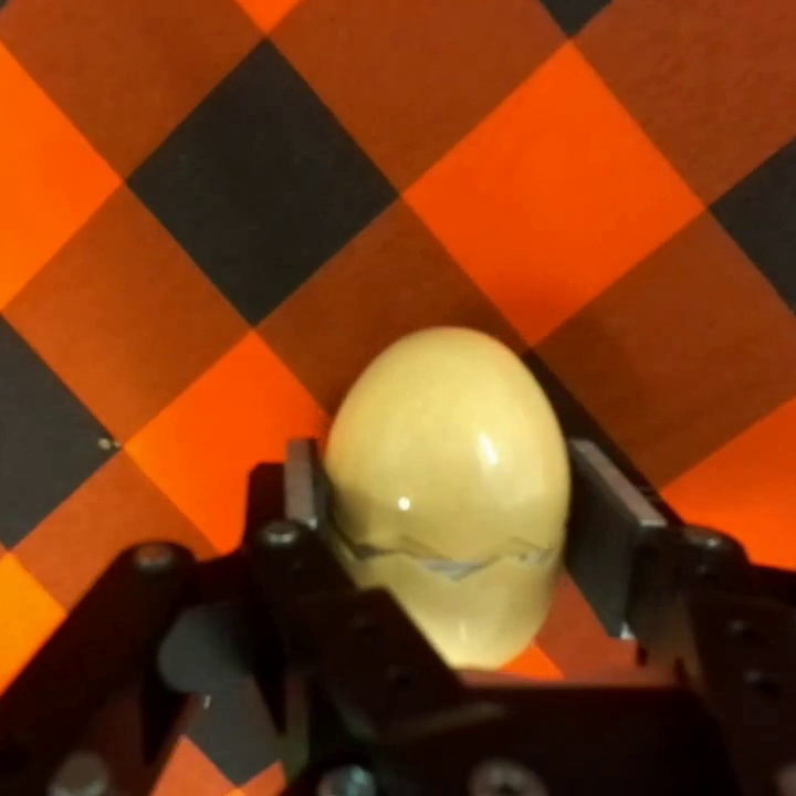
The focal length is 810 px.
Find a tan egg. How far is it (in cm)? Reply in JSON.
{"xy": [447, 454], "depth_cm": 13.7}
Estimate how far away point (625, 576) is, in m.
0.135
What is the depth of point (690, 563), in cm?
12.0
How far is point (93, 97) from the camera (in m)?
0.167
